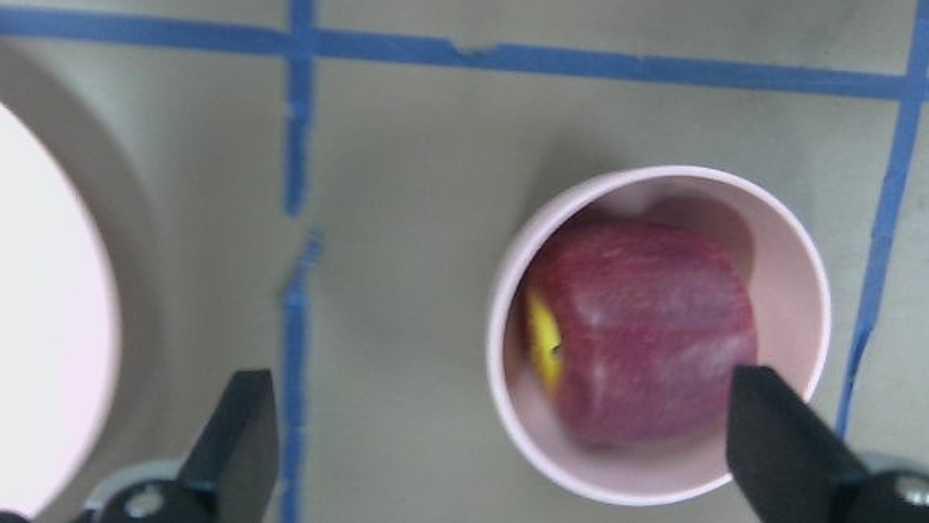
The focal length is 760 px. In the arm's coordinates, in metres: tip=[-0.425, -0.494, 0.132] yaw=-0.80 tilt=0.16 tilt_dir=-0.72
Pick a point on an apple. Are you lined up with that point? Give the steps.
Apple: pixel (637, 307)
Spot straight below the gripper: (426, 242)
Gap right in the image ≈ 0.060 m
Gap up in the image ≈ -0.009 m
Image right, in the arm's axes = (cos(yaw), sin(yaw)) = (cos(-0.80), sin(-0.80)) = (0.697, -0.717)
Image up, in the arm's axes = (-sin(yaw), cos(yaw)) = (0.717, 0.697)
Move = gap right * image right + gap up * image up = 0.060 * (0.697, -0.717) + (-0.009) * (0.717, 0.697) = (0.035, -0.049) m
Target = tip + move = (-0.425, -0.494) + (0.035, -0.049) = (-0.390, -0.543) m
Length of the move = sqrt(0.035^2 + (-0.049)^2) = 0.060 m
Lined up (within 0.02 m)? 0.060 >= 0.02, so no
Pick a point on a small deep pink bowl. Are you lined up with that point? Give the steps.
Small deep pink bowl: pixel (710, 202)
Spot straight below the gripper: (426, 242)
Gap right in the image ≈ 0.101 m
Gap up in the image ≈ 0.016 m
Image right, in the arm's axes = (cos(yaw), sin(yaw)) = (cos(-0.80), sin(-0.80)) = (0.697, -0.717)
Image up, in the arm's axes = (-sin(yaw), cos(yaw)) = (0.717, 0.697)
Move = gap right * image right + gap up * image up = 0.101 * (0.697, -0.717) + 0.016 * (0.717, 0.697) = (0.082, -0.061) m
Target = tip + move = (-0.425, -0.494) + (0.082, -0.061) = (-0.343, -0.555) m
Length of the move = sqrt(0.082^2 + (-0.061)^2) = 0.102 m
Lined up (within 0.02 m)? 0.102 >= 0.02, so no
